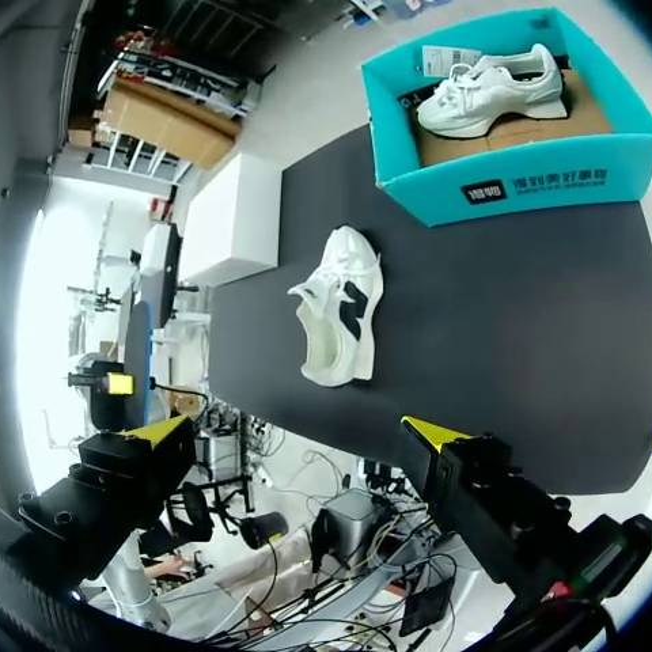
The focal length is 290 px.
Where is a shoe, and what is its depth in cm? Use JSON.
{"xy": [342, 291], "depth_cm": 46.5}
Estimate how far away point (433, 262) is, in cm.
42.1
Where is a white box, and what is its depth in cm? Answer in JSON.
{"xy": [234, 216], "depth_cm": 64.6}
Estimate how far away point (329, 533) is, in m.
1.011
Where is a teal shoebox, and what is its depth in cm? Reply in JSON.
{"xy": [508, 159], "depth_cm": 20.8}
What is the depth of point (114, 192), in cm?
381.6
